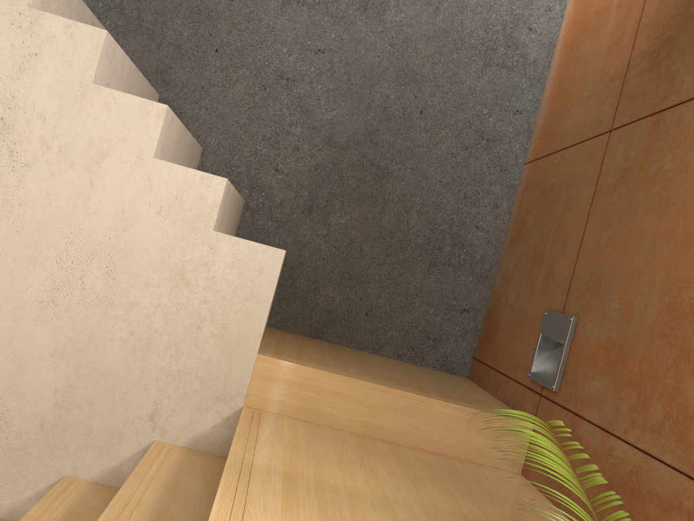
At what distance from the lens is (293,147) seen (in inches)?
111

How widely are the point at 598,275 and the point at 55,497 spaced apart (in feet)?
6.00

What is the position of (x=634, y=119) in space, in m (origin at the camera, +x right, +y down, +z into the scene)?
(0.96, -0.47, 2.00)

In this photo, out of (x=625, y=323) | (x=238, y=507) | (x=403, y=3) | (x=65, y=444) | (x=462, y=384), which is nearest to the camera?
(x=238, y=507)

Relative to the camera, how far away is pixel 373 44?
2856 mm

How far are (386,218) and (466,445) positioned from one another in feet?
3.83

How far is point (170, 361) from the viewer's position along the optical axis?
1.99 metres

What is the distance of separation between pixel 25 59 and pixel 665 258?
2035 mm

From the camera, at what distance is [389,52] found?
9.39 ft

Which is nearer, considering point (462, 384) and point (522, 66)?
point (462, 384)

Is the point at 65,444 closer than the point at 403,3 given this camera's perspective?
Yes

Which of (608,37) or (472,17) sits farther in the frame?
(472,17)

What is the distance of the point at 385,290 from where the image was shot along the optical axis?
287cm

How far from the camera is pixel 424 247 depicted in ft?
9.47

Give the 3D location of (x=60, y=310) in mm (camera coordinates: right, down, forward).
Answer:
(-933, 162, 1959)

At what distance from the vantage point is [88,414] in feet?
6.46

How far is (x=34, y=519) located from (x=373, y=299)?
1.65 m

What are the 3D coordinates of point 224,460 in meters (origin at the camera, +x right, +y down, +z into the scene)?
(-0.40, 0.66, 1.98)

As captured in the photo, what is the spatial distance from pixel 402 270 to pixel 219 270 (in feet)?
3.66

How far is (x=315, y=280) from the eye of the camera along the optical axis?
9.31ft

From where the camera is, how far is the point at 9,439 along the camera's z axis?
6.39ft

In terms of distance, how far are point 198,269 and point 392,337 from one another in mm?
1174

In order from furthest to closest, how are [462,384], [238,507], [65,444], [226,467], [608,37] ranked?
[462,384] > [608,37] > [65,444] > [226,467] > [238,507]
